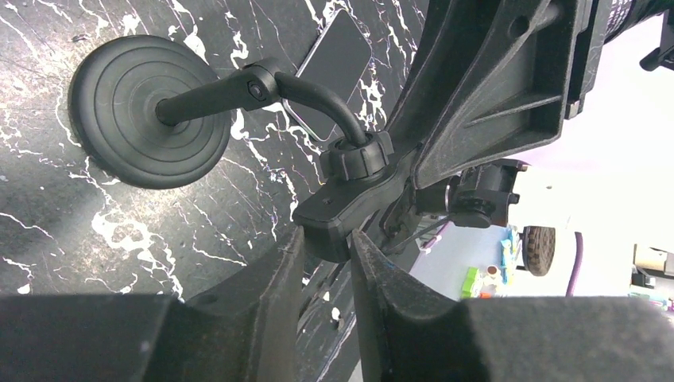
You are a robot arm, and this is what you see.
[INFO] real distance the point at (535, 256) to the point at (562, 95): 1576 mm
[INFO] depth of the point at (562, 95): 164 mm
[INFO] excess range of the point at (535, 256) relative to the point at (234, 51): 1187 mm
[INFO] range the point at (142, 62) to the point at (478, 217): 400 mm
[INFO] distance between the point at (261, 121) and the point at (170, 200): 113 mm
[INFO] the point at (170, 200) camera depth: 274 mm
